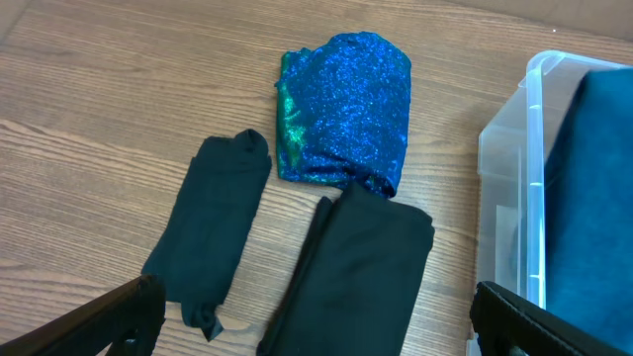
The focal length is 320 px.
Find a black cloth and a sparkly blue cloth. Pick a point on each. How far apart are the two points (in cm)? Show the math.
Black cloth: at (196, 253), depth ≈ 35.2 cm
Sparkly blue cloth: at (343, 84), depth ≈ 37.9 cm
Gap in the image plane ≈ 25.4 cm
Depth gap = 37.9 - 35.2 = 2.7 cm
Straight-line distance = √(gap in the image plane² + depth gap²) = √(25.4² + 2.7²) = 25.5 cm
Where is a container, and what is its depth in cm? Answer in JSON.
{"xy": [517, 137], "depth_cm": 33.8}
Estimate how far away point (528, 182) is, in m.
0.290
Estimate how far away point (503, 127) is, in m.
0.382
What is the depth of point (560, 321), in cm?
6.7
